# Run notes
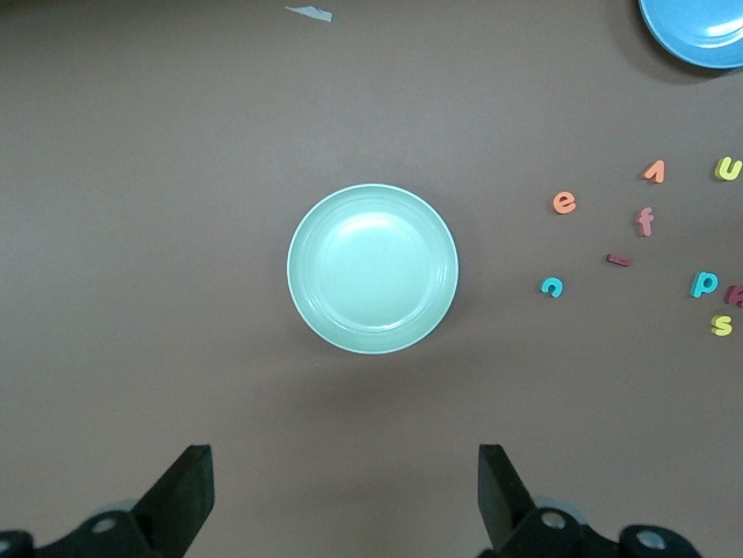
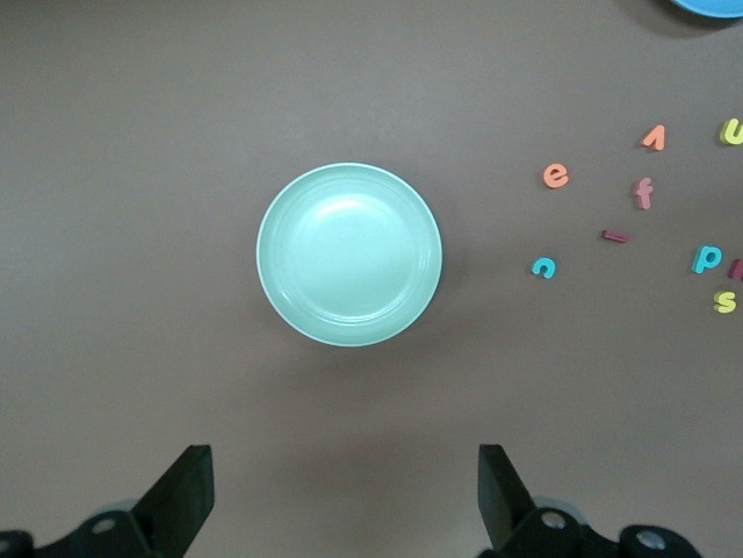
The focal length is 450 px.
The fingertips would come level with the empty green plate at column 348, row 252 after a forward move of 34.1 centimetres.
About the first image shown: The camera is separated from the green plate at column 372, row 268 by 53.8 centimetres.
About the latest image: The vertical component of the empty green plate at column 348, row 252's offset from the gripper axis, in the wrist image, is 6.7 centimetres up.
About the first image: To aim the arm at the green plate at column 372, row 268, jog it 0.7 centimetres to the right and 4.8 centimetres up.
